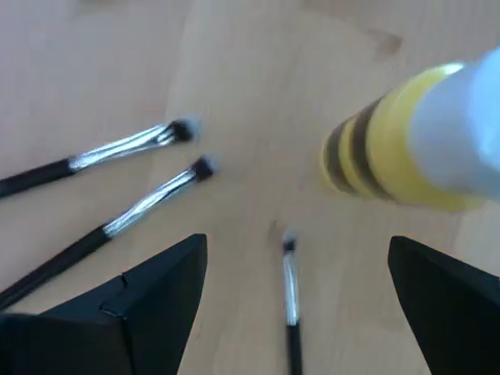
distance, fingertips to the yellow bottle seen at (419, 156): 2.0 inches.
